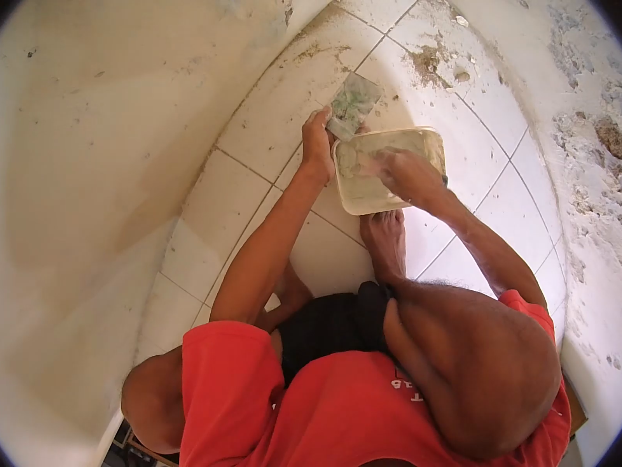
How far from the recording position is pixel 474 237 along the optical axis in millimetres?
270

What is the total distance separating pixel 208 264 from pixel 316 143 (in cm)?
41.1

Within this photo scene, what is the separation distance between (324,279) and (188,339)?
36.1 cm

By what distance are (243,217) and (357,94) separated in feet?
1.13

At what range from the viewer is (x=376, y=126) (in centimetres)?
42.6

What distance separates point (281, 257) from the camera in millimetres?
316

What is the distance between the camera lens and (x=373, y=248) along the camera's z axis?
1.555ft

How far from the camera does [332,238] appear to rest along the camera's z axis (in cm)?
52.6

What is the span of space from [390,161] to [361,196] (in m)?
0.15

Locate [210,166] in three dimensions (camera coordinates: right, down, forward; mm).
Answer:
(-217, -147, 473)

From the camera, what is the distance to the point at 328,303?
0.47 meters

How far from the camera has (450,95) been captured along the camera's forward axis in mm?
381

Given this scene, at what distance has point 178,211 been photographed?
0.51 m

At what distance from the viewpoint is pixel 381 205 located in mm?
421

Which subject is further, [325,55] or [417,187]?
[325,55]

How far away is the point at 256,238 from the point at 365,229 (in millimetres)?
251

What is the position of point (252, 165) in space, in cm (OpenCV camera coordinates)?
(-12.0, -14.0, 47.0)

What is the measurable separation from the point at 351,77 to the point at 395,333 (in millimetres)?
384

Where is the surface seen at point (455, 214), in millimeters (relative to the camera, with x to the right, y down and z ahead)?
(196, -27, 282)

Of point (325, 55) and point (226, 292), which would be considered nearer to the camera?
point (226, 292)
